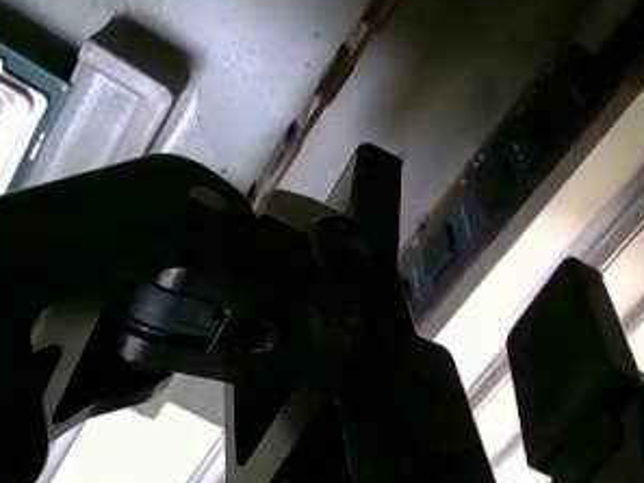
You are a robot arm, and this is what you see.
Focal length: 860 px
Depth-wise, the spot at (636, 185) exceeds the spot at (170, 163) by 5.9 cm.
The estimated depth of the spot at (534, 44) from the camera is 15.9 cm.
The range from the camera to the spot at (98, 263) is 9.3 cm.
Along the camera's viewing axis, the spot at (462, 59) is 16.1 cm out.
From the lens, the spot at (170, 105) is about 16.1 cm away.
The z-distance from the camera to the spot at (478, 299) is 19.0 cm.
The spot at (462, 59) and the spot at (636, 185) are 4.7 cm apart.
